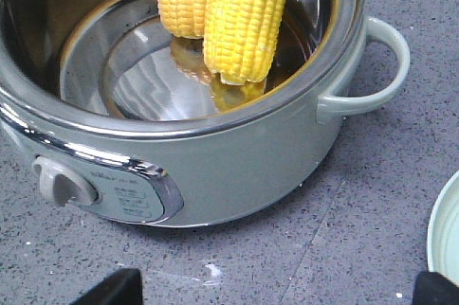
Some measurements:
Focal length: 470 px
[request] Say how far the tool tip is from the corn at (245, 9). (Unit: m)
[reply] roughly 0.236 m
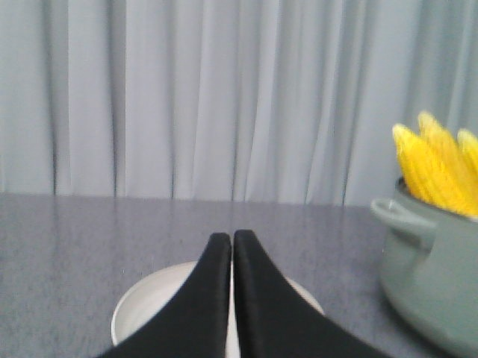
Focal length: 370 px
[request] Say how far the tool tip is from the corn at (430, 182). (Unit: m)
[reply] roughly 0.348 m
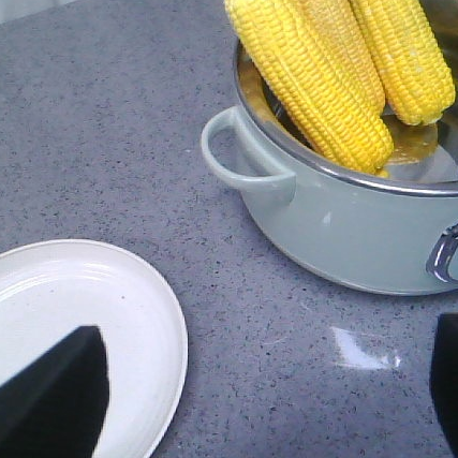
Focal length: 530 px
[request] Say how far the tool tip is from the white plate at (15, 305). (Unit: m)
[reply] roughly 0.334 m
